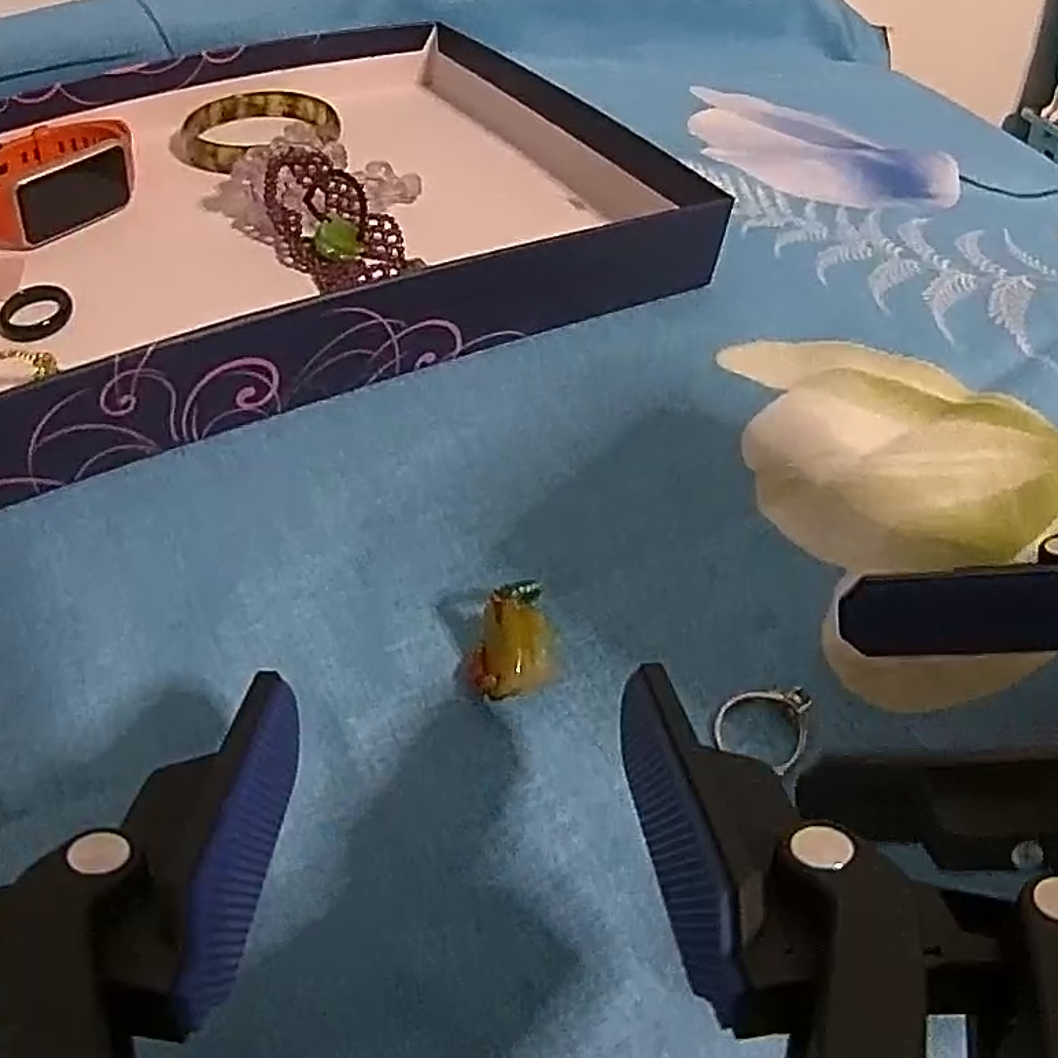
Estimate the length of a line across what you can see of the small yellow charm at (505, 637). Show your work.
Real size ≈ 2.0 cm
Edges: (494, 588), (520, 695)
Size in the image = √((520 - 494)² + (695 - 588)²) = 110 px
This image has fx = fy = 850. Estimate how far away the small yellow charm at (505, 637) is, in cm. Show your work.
Distance from the camera = focal length × real size / size in the image = 850 × 2.0 / 110 = 15.5 cm
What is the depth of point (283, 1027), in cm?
10.7
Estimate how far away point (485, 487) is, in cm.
19.0
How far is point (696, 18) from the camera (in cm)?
47.6
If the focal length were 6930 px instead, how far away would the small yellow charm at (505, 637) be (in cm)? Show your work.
Distance from the camera = focal length × real size / size in the image = 6930 × 2.0 / 110 = 126.0 cm
